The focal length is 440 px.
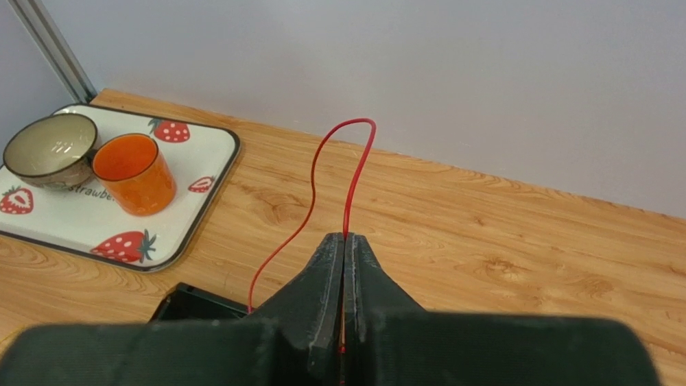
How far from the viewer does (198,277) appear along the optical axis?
0.573m

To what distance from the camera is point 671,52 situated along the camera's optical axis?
44.2cm

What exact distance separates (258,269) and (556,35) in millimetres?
444

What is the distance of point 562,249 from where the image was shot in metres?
0.578

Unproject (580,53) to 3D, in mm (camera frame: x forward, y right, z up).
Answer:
(475, 256, 151)

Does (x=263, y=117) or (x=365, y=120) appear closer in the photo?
(x=365, y=120)

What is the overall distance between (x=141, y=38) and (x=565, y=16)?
59.6 centimetres

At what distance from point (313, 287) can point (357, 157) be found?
0.598 metres

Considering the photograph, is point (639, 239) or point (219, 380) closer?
point (219, 380)

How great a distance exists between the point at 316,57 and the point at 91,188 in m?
0.395

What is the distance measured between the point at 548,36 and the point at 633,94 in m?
0.120

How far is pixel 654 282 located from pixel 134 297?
65.4 cm

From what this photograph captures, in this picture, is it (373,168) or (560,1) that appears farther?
(373,168)

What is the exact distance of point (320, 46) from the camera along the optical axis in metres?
0.585

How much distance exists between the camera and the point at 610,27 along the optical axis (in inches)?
17.46

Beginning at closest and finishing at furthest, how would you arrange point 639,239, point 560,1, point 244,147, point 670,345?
point 560,1, point 670,345, point 639,239, point 244,147

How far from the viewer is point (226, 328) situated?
3.4cm

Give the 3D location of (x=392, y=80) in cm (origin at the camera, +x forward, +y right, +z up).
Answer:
(58.6, 6.6, 14.9)

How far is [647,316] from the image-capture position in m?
0.519

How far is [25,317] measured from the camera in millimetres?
548

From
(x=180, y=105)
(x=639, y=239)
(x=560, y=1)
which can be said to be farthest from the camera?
(x=180, y=105)

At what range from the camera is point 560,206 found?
61.9cm

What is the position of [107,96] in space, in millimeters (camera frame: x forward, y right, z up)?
(808, -433, 178)
